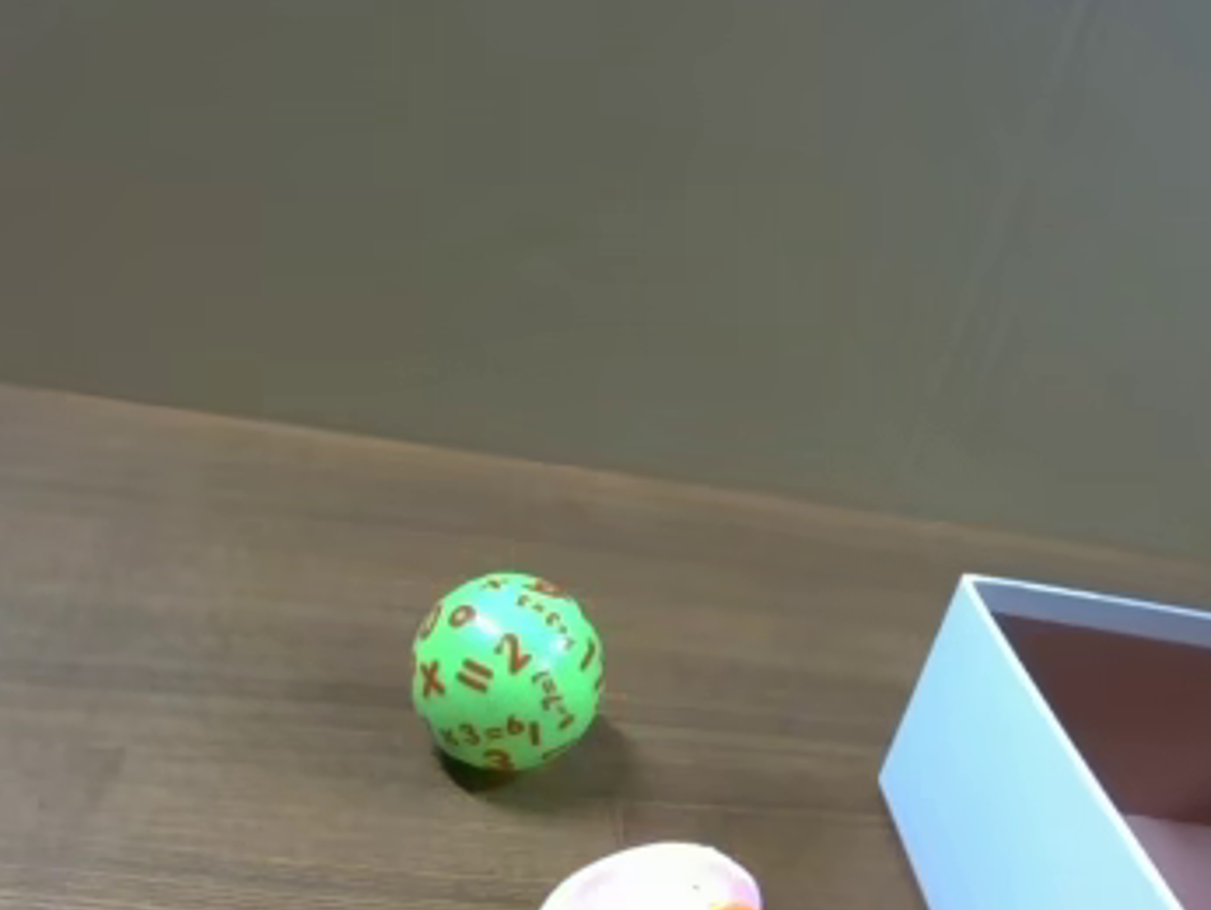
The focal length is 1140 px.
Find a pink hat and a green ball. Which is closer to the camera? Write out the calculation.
Pink hat: at (673, 859), depth ≈ 29.7 cm
Green ball: at (509, 656), depth ≈ 35.2 cm
Depths: 29.7 < 35.2
Closer to the camera: pink hat
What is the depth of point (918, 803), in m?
0.38
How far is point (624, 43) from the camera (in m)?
0.51
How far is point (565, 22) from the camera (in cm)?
50.4
